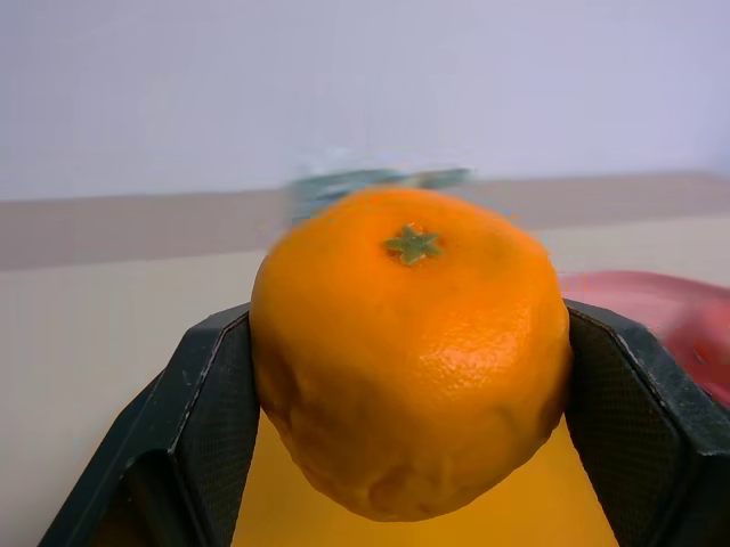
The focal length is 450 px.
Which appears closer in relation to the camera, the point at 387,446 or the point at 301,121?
the point at 387,446

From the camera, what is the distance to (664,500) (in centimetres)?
6.0

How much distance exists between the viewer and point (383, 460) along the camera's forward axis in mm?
70

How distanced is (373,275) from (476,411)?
1.03 inches

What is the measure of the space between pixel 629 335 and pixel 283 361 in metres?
0.055

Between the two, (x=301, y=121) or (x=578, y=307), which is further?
(x=301, y=121)

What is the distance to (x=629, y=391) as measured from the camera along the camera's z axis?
0.066 metres

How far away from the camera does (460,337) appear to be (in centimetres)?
6.8

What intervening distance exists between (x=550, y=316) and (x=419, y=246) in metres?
0.025

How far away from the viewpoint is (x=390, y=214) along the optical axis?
3.37 inches

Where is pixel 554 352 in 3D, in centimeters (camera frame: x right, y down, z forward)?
(3.2, 1.3, 7.6)

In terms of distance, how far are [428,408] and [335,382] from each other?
14mm

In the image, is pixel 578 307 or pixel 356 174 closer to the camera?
pixel 578 307

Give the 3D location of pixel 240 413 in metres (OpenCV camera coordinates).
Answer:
(-0.022, 0.024, 0.078)

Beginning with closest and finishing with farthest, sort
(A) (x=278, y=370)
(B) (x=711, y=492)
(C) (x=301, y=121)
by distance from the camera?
1. (B) (x=711, y=492)
2. (A) (x=278, y=370)
3. (C) (x=301, y=121)

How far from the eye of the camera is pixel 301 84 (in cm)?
50.4

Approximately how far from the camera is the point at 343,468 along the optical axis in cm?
7.4

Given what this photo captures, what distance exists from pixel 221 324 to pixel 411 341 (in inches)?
1.32

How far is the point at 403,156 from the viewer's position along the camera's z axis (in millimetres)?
582

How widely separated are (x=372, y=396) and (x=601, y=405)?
0.127 feet

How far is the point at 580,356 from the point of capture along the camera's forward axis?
0.264 ft

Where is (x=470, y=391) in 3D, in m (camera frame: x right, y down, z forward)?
(0.015, 0.017, 0.066)

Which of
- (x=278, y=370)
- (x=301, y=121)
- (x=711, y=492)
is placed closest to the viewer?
(x=711, y=492)
